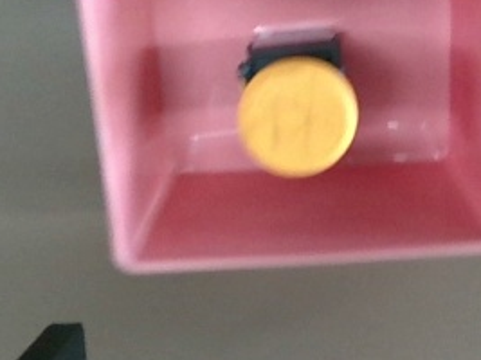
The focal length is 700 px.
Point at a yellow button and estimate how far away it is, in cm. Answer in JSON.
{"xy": [296, 107], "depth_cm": 22.5}
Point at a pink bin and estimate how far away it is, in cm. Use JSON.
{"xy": [420, 188], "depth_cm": 29.8}
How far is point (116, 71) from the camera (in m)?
0.24
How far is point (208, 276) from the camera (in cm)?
33.0
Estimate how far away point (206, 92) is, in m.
0.30
